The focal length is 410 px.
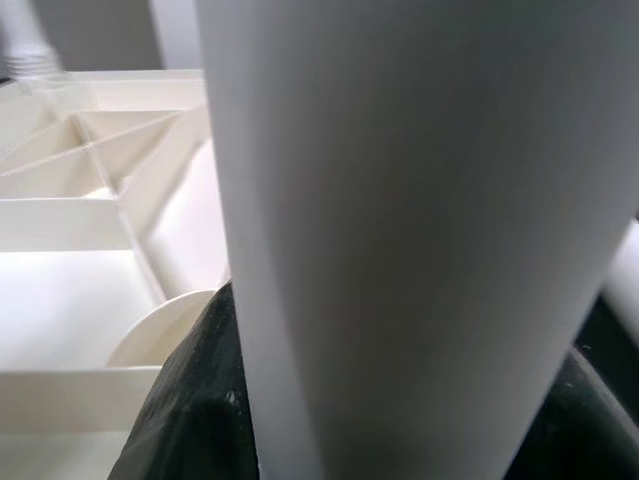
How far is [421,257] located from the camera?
0.050 metres

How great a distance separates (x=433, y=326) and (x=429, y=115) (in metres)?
0.028

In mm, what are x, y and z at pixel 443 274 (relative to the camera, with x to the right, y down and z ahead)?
(16, 5, 51)

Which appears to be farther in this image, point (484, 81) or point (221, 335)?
point (221, 335)

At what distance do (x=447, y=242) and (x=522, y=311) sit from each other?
0.016 m

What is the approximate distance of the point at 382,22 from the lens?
40mm

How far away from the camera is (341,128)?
45mm

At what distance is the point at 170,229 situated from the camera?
235mm

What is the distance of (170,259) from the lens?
21.0 centimetres

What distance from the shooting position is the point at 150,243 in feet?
0.728

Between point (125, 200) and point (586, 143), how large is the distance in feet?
0.808

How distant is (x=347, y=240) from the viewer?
0.051 m

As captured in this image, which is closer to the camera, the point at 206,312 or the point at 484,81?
the point at 484,81

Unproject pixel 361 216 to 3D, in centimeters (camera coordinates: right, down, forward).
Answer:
(0.5, -0.2, 4.9)

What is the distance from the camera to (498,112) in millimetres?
43

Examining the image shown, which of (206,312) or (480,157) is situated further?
(206,312)

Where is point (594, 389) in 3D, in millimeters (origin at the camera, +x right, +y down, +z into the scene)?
(41, 24, 60)

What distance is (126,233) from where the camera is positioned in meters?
0.224

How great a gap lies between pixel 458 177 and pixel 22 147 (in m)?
0.345

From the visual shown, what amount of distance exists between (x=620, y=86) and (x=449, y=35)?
0.062ft
